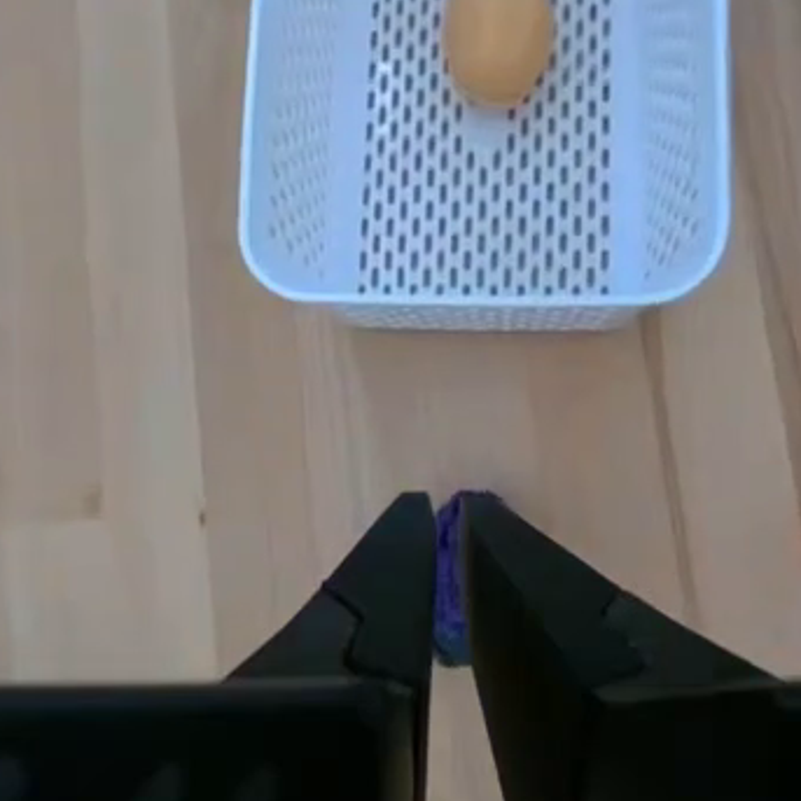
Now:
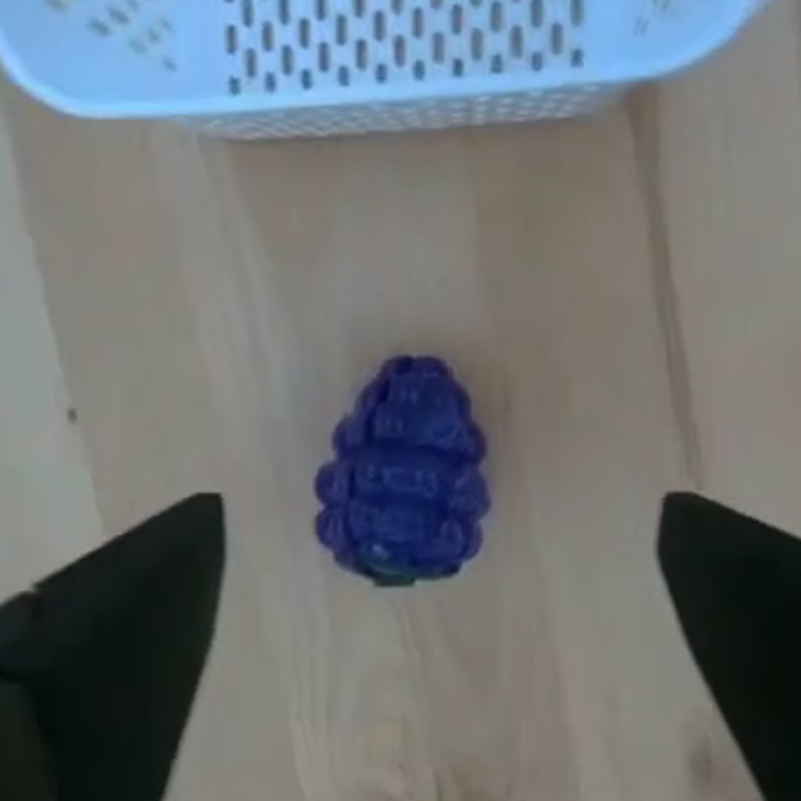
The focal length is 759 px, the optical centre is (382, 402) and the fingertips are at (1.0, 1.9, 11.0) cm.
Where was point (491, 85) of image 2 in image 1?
[548, 301]
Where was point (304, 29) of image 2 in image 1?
[415, 257]
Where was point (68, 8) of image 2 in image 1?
[277, 234]
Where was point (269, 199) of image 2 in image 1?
[379, 370]
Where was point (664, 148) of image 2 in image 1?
[666, 355]
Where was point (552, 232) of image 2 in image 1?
[584, 408]
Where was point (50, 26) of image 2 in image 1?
[267, 243]
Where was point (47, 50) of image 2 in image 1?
[265, 254]
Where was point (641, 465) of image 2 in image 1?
[651, 590]
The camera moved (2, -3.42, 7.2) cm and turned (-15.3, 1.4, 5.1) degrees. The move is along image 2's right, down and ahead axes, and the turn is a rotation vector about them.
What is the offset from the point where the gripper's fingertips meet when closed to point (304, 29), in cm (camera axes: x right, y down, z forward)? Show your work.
Same point in image 1: (415, 257)
Lens distortion: small
With the camera's turn undone = (415, 257) rotated by (15.3, -1.4, -5.1) degrees = (375, 29)
Parallax in x = 375 - 304 = 71 px
Pixels from centre = 375 - 382 = -7 px
Depth = (focal length * move right - pixels from centre * move ahead) / parallax = (759 * 2 - (-7) * 7.2) / 71 = (1518 - (-50.4)) / 71 = 1568.4 / 71 = 22.1 cm
Right of the camera = (x - centre x) * depth / focal length = (304 - 382) * 22.1 / 759 = -2.3 cm
Down from the camera = (y - centre y) * depth / focal length = (29 - 402) * 22.1 / 759 = -10.9 cm
From the fingertips = (right, down, depth) - fingertips = (-2.3, -10.9, 22.1) - (1.0, 1.9, 11.0) = (-3.3, -12.8, 11.1) cm
If I closed now, would that point be between the fingertips? no
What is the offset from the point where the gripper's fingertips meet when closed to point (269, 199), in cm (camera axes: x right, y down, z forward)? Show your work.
Same point in image 1: (379, 370)
Lens distortion: small
With the camera's turn undone = (379, 370) rotated by (15.3, -1.4, -5.1) degrees = (347, 161)
Parallax in x = 347 - 269 = 78 px
Pixels from centre = 347 - 382 = -35 px
Depth = (focal length * move right - pixels from centre * move ahead) / parallax = (759 * 2 - (-35) * 7.2) / 78 = (1518 - (-252)) / 78 = 1770 / 78 = 22.7 cm
Right of the camera = (x - centre x) * depth / focal length = (269 - 382) * 22.7 / 759 = -3.4 cm
Down from the camera = (y - centre y) * depth / focal length = (199 - 402) * 22.7 / 759 = -6.1 cm
From the fingertips = (right, down, depth) - fingertips = (-3.4, -6.1, 22.7) - (1.0, 1.9, 11.0) = (-4.4, -8.0, 11.7) cm
If I closed now, would that point be between the fingertips? no
